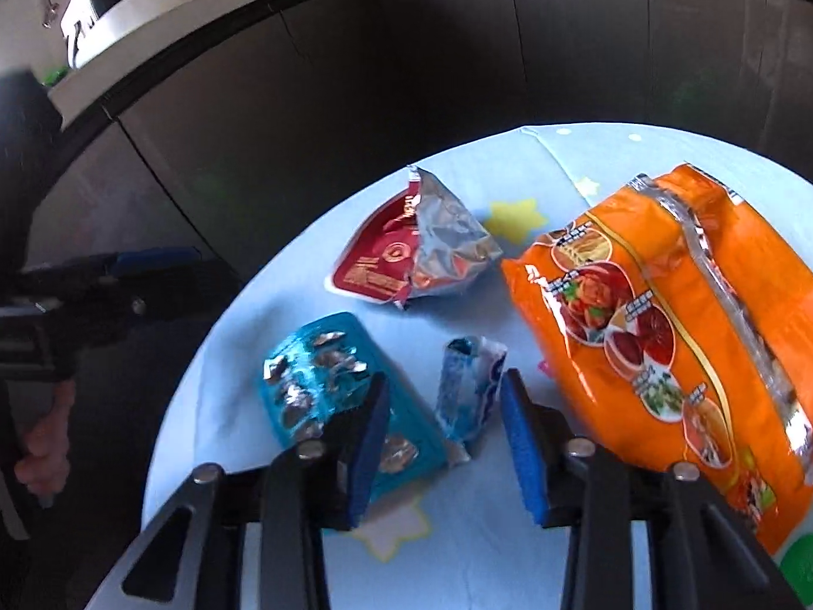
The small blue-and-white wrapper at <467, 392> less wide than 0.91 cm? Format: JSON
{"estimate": false}
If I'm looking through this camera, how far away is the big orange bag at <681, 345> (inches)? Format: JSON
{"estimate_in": 4.1}
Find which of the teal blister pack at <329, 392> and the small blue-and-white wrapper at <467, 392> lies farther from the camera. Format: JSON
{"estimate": "teal blister pack"}
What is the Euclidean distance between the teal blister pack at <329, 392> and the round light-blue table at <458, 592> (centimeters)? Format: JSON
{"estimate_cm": 9.9}
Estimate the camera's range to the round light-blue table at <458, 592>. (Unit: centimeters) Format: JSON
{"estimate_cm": 9.9}
